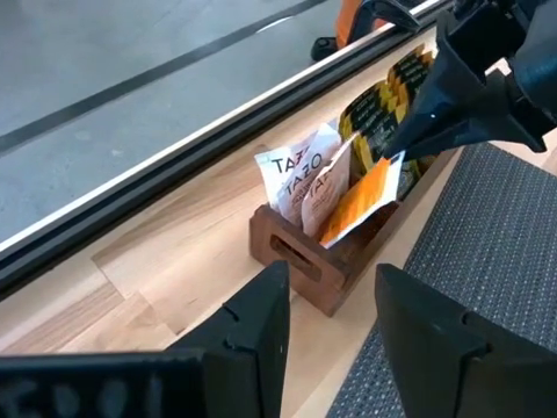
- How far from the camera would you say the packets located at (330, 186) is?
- around 24.2 cm
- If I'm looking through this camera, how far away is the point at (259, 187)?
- around 32.7 cm
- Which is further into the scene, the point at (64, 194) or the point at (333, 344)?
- the point at (64, 194)
